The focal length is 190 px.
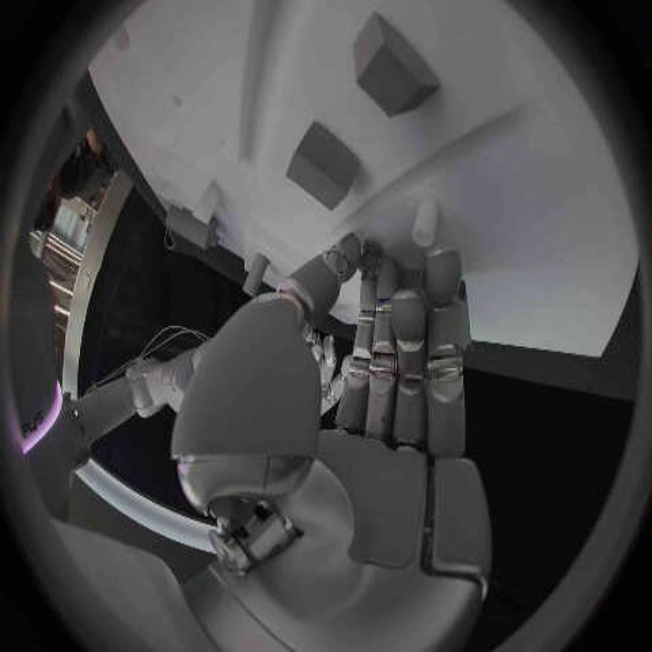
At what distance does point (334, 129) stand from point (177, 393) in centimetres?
35.3

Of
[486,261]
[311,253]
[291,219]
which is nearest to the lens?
[486,261]

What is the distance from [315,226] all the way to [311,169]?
64mm

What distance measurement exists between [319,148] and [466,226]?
68 millimetres

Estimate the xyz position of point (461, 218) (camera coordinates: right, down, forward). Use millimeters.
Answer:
(58, -38, 62)

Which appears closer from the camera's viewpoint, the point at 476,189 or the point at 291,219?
the point at 476,189

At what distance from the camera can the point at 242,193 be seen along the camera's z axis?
4.35 inches

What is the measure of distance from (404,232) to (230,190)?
126 millimetres

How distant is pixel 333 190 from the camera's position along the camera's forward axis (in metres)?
0.055

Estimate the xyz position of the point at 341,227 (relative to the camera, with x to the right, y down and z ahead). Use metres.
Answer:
(0.008, -0.049, 0.107)

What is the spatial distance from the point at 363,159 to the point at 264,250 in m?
0.144

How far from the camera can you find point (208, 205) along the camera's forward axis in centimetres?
12.4

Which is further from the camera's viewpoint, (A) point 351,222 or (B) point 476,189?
(A) point 351,222

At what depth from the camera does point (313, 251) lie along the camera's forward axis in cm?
14.5

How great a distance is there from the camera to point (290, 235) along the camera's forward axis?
135 millimetres

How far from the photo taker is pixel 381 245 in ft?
0.350

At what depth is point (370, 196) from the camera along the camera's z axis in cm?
7.1

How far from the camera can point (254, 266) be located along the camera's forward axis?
17.5cm

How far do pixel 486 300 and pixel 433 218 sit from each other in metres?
0.075

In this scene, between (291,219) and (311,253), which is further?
(311,253)

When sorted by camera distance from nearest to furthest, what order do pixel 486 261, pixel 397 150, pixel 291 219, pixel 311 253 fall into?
pixel 397 150
pixel 486 261
pixel 291 219
pixel 311 253

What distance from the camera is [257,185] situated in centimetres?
9.8

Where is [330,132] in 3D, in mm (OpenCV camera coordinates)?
(1, -55, 50)
